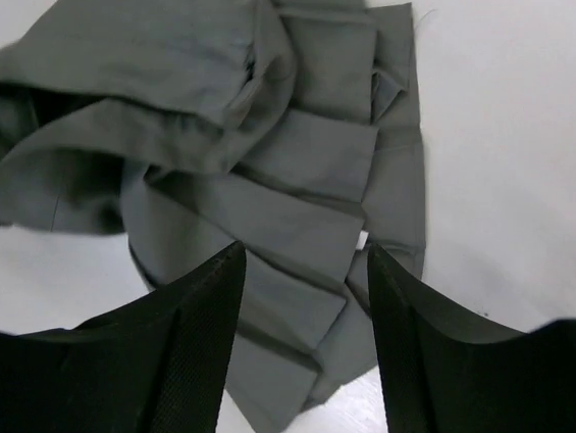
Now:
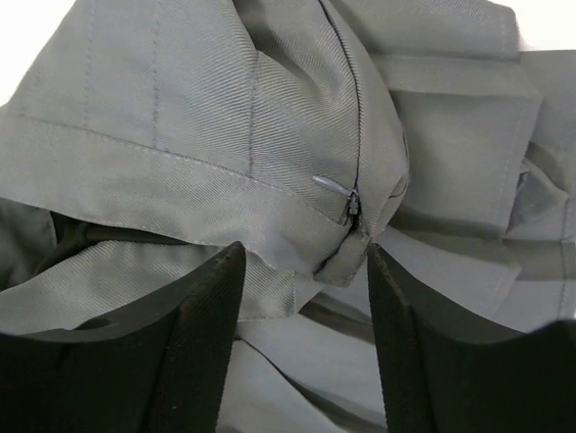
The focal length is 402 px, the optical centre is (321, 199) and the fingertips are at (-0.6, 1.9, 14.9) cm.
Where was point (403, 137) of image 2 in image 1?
[292, 41]
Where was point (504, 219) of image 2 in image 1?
[367, 105]
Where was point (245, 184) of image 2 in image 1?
[189, 60]
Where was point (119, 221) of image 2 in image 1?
[111, 92]
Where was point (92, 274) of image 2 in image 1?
[94, 117]
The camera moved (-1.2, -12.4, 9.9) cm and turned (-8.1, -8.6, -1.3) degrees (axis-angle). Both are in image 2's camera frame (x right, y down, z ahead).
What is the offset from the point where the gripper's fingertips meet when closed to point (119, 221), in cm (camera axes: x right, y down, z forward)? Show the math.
Match in image 1: (111, 92)
Lens distortion: small
Corrected for the turn = (111, 92) rotated by (8.1, 8.6, 1.3) degrees = (178, 33)
Shift in y = 33 - 221 = -188 px
Pixels from centre = 33 - 199 = -166 px
Depth = (focal length · move down - pixels from centre · move ahead) / shift = (402 · (-12.4) - (-166) · 9.9) / (-188) = (-4984.8 - (-1643.4)) / (-188) = -3341.4 / (-188) = 17.8 cm
Right of the camera = (x - centre x) · depth / focal length = (119 - 321) · 17.8 / 402 = -8.9 cm
Down from the camera = (y - centre y) · depth / focal length = (221 - 199) · 17.8 / 402 = 1.0 cm
Offset = (right, down, depth) - fingertips = (-8.9, 1.0, 17.8) - (-0.6, 1.9, 14.9) = (-8.3, -0.9, 2.9) cm
Between the fingers? no
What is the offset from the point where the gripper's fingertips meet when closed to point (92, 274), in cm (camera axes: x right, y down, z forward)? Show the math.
Match in image 1: (94, 117)
Lens distortion: small
Corrected for the turn = (94, 117) rotated by (8.1, 8.6, 1.3) degrees = (163, 59)
Shift in y = 59 - 274 = -215 px
Pixels from centre = 59 - 199 = -140 px
Depth = (focal length · move down - pixels from centre · move ahead) / shift = (402 · (-12.4) - (-140) · 9.9) / (-215) = (-4984.8 - (-1386)) / (-215) = -3598.8 / (-215) = 16.7 cm
Right of the camera = (x - centre x) · depth / focal length = (92 - 321) · 16.7 / 402 = -9.5 cm
Down from the camera = (y - centre y) · depth / focal length = (274 - 199) · 16.7 / 402 = 3.1 cm
Offset = (right, down, depth) - fingertips = (-9.5, 3.1, 16.7) - (-0.6, 1.9, 14.9) = (-8.9, 1.2, 1.8) cm
Between the fingers? no
